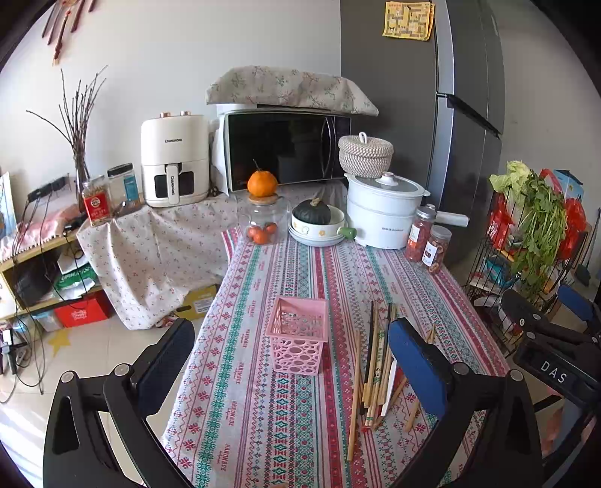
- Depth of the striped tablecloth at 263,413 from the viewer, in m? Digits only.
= 0.261
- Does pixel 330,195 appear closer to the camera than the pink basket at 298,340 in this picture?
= no
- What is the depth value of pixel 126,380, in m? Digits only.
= 0.055
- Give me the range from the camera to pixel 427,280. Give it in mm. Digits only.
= 515
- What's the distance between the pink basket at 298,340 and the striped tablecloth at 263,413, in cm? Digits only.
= 12.5
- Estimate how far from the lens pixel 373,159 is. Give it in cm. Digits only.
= 57.8
